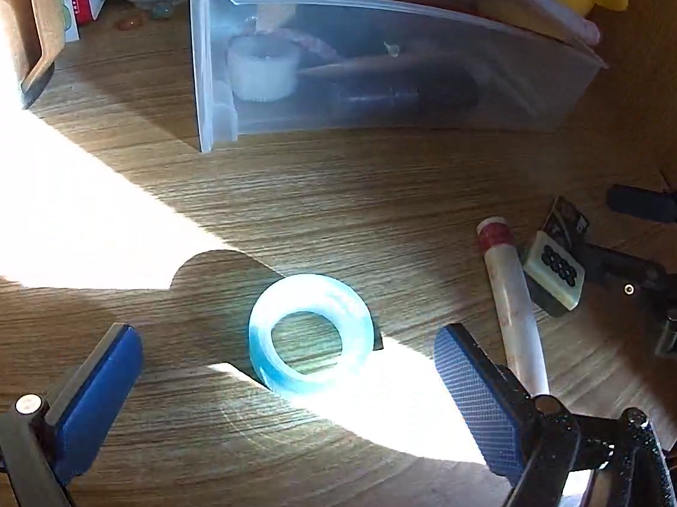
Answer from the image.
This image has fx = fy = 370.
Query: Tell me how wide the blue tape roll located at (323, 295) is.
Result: approximately 0.040m
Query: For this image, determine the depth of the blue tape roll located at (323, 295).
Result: approximately 0.120m
